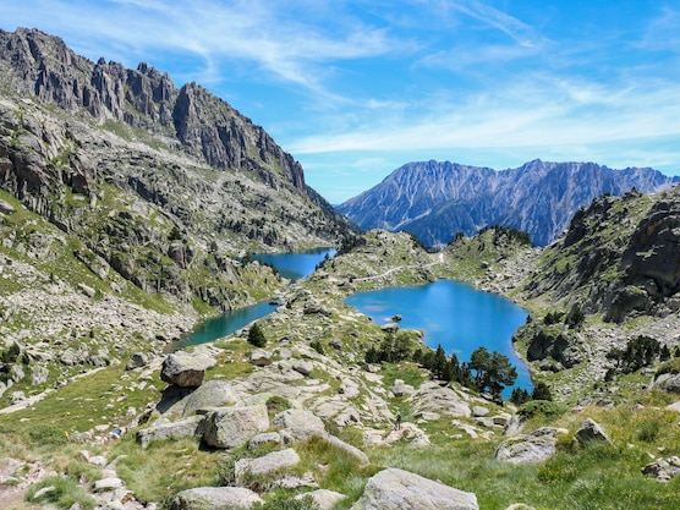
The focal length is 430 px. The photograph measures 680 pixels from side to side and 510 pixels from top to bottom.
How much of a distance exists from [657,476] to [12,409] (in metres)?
58.8

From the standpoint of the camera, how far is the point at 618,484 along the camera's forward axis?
47.6 ft

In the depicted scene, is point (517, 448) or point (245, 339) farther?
point (245, 339)

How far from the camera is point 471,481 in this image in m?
17.0

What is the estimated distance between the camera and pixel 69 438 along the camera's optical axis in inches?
1153

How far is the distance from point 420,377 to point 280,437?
5060 cm

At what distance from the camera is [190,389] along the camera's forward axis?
41323mm

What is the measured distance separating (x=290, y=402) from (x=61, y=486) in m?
15.2

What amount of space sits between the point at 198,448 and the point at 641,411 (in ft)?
75.7

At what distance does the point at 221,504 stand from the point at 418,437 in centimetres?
2679

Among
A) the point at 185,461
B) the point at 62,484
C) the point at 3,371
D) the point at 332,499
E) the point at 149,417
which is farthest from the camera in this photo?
the point at 3,371

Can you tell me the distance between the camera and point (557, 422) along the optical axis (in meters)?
22.9

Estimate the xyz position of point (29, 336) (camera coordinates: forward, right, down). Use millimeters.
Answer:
(80686, -56257, 15031)

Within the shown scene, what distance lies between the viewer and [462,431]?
45.4m

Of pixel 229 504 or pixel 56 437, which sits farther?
pixel 56 437

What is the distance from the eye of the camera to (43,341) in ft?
266

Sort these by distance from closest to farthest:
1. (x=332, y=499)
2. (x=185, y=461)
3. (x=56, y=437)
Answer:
1. (x=332, y=499)
2. (x=185, y=461)
3. (x=56, y=437)

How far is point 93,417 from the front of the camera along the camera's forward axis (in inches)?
1677

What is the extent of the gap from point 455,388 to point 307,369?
21.8m

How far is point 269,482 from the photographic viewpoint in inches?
649

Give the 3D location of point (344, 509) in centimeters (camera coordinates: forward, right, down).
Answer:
(1332, 14, 784)

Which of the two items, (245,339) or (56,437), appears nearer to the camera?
(56,437)

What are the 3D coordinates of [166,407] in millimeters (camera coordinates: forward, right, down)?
(39144, -15374, 13686)
